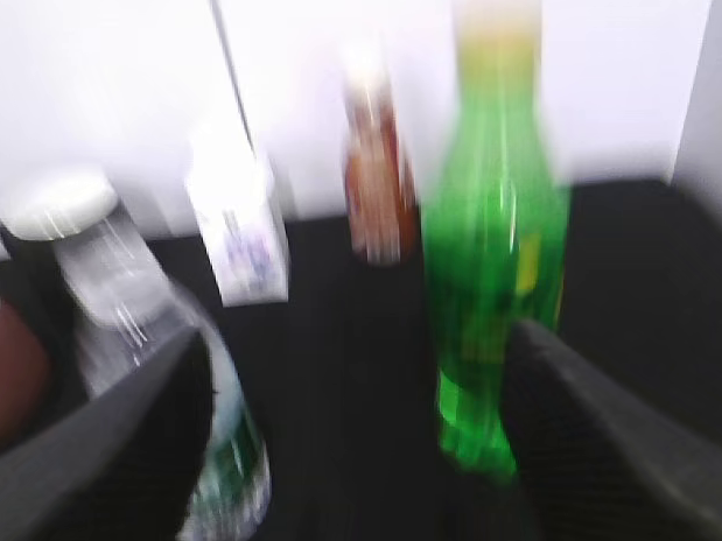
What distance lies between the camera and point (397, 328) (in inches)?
16.48

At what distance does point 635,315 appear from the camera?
384 mm

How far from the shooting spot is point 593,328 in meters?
0.383

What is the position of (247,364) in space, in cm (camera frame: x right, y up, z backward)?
(-8.3, -6.9, -42.4)

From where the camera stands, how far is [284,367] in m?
0.414

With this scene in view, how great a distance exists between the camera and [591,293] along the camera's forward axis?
406 millimetres

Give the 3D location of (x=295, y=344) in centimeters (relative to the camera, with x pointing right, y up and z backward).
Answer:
(-4.9, -5.5, -42.9)

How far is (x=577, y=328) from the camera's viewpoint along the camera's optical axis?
385mm

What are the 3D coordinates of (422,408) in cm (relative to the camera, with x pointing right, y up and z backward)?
(3.9, -8.7, -36.5)

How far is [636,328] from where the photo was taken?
37.7 centimetres

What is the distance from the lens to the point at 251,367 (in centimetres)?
42.0

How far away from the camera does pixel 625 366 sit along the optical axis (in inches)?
14.07

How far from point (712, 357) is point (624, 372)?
52 millimetres

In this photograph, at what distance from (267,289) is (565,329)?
9.26 inches
